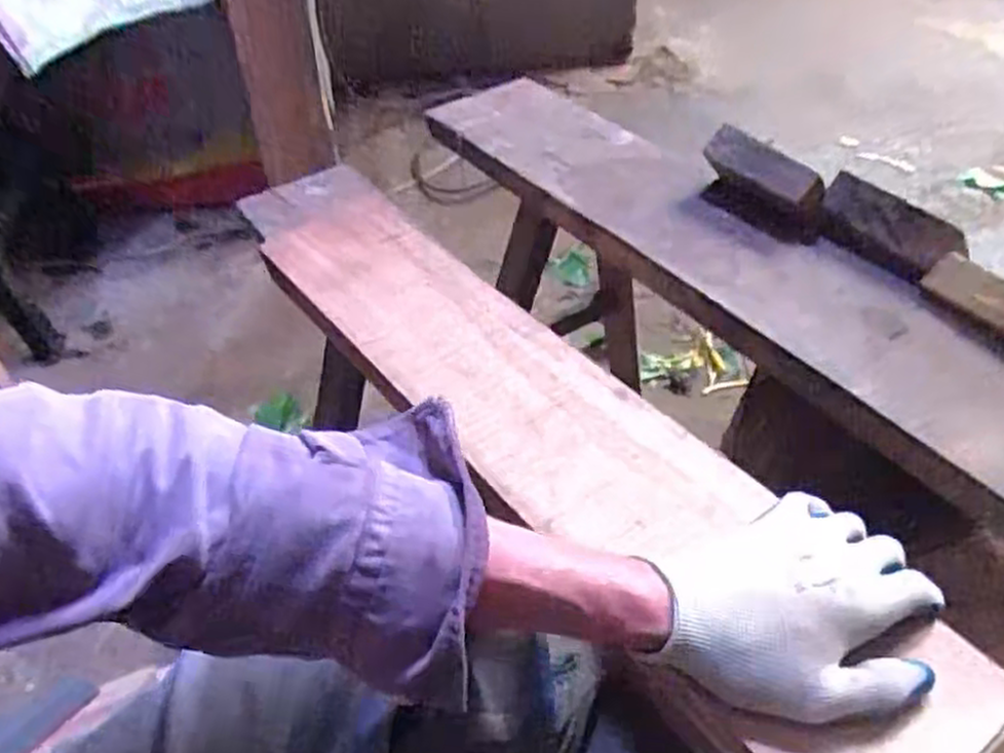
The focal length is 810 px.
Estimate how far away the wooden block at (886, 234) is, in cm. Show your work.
Edge pixels: (828, 186), (965, 256)
Real size ≈ 13.5 cm
Apparent size = sqrt((965 - 828)^2 + (256 - 186)^2) = 154 px
Depth = focal length * real size / apparent size = 810 * 13.5 / 154 = 71.0 cm
